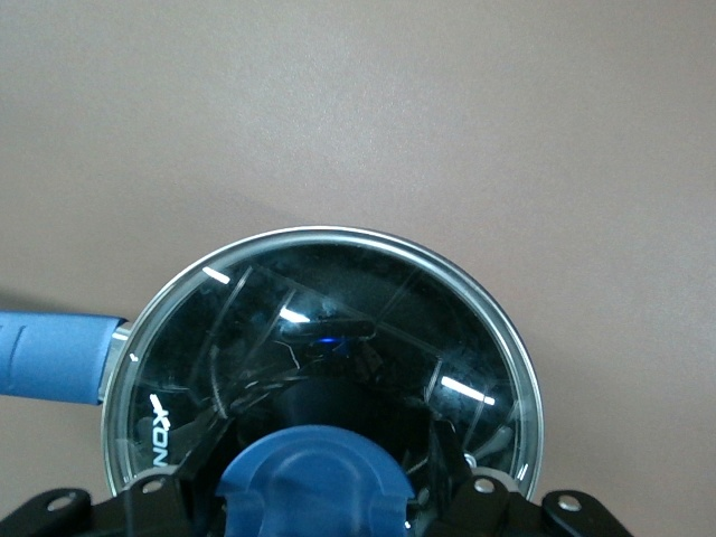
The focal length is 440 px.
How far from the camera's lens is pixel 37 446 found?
26.0 cm

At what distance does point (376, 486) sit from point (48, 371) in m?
0.144

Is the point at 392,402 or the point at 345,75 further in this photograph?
the point at 345,75

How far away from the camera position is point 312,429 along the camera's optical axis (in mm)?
127

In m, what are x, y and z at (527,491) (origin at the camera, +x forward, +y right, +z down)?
(0.176, 0.068, 0.089)

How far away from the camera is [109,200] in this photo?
9.55 inches

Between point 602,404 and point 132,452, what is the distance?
25.2 cm

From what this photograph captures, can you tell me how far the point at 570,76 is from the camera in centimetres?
23.5

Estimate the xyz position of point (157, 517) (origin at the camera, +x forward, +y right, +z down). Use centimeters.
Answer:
(9.4, -4.5, 5.4)

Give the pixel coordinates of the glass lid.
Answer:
[336,323]

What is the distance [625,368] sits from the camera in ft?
0.836

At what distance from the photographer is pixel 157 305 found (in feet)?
0.560

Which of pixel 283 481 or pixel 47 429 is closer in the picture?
pixel 283 481

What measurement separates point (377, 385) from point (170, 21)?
0.716 ft

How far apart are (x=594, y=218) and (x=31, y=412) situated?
349 mm

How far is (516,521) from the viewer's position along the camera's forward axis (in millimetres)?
103

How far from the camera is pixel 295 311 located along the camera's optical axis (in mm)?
182

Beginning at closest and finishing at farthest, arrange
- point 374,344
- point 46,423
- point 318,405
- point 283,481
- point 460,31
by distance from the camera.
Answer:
point 283,481 < point 318,405 < point 374,344 < point 460,31 < point 46,423
